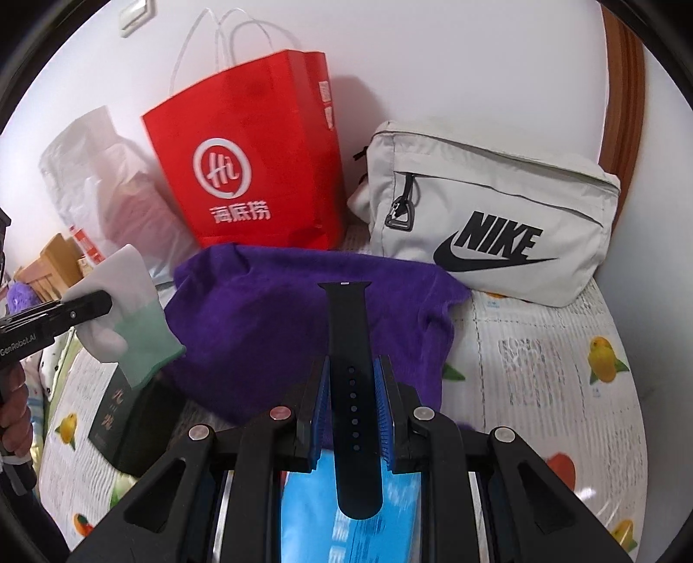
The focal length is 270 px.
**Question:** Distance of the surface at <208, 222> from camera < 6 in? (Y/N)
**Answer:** N

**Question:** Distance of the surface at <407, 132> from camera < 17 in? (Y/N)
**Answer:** Y

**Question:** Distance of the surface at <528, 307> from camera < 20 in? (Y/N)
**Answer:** Y

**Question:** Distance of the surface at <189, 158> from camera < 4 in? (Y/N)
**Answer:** N

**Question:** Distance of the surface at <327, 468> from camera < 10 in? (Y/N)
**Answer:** Y

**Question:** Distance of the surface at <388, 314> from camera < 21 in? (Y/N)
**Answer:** Y

